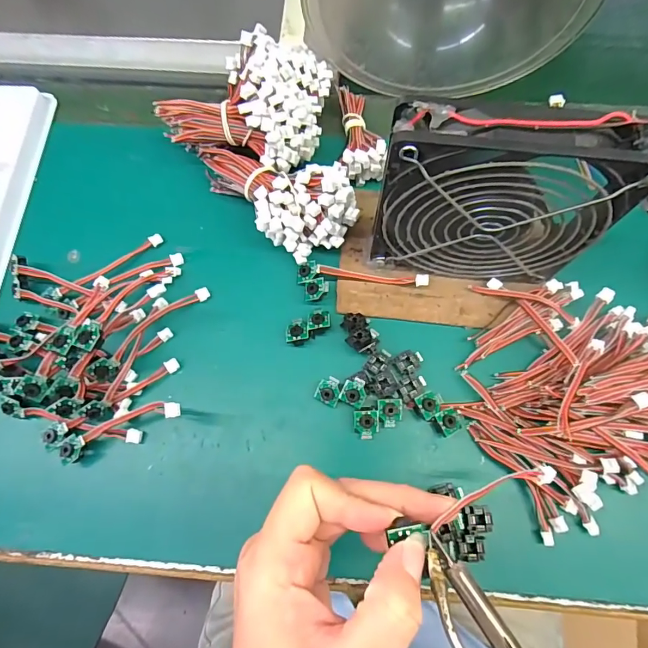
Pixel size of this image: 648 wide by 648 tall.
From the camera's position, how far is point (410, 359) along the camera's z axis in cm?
27.3

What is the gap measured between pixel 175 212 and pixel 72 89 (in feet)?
0.499

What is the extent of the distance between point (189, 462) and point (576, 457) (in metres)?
0.229

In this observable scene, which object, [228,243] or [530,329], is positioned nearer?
[530,329]

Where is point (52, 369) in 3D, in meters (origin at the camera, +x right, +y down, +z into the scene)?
(-0.155, 0.026, 0.244)

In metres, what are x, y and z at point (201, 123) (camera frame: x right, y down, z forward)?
(-0.084, -0.137, 0.290)

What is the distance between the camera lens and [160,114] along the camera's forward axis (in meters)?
0.290

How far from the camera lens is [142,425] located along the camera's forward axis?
273 mm

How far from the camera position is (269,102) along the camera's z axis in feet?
0.903

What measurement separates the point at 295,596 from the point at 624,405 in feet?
0.688

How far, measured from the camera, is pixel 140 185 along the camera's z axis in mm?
323

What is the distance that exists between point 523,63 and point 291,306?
23.8 centimetres

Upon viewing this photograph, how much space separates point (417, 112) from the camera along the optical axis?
0.622 feet

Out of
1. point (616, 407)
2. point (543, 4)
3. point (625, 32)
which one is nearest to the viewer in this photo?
point (616, 407)

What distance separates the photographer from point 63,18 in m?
0.416

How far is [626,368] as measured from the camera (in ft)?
0.830

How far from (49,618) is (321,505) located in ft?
1.738

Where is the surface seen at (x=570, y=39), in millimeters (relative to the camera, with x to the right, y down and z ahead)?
(159, -184, 275)

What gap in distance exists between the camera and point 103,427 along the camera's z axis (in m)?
0.258

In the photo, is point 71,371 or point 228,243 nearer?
point 71,371

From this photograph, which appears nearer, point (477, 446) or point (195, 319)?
point (477, 446)

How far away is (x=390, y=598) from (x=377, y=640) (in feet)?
0.043

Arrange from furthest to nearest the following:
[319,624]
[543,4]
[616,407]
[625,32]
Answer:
[625,32] > [543,4] > [616,407] > [319,624]
